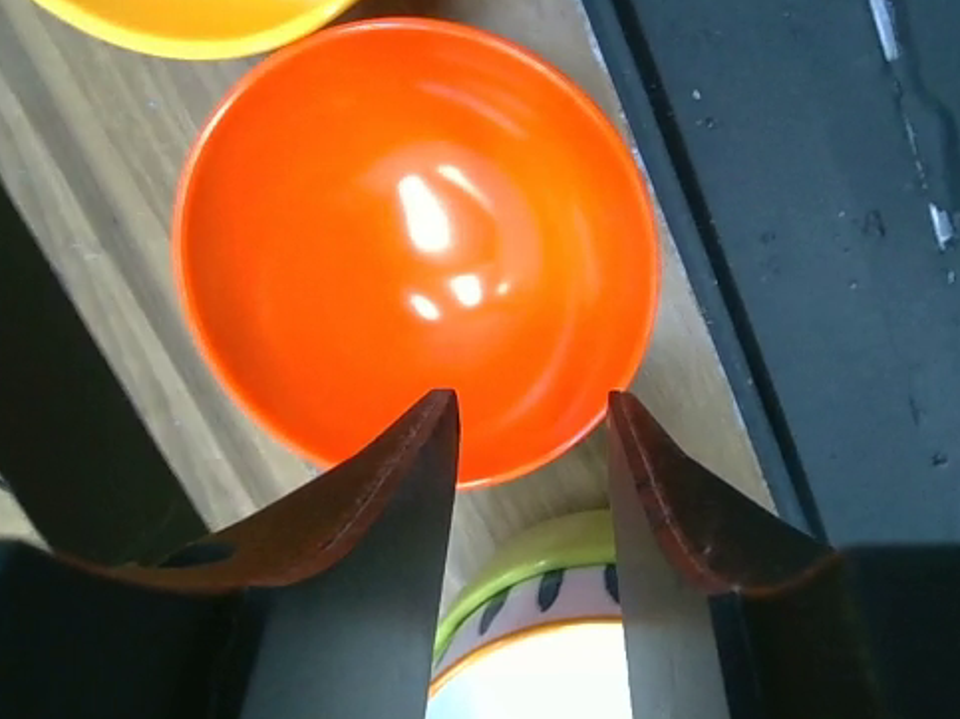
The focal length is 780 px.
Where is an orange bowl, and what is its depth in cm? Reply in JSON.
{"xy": [414, 215], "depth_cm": 21.1}
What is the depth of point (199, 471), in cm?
26.2
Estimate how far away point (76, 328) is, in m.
0.226
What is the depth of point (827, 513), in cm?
25.6
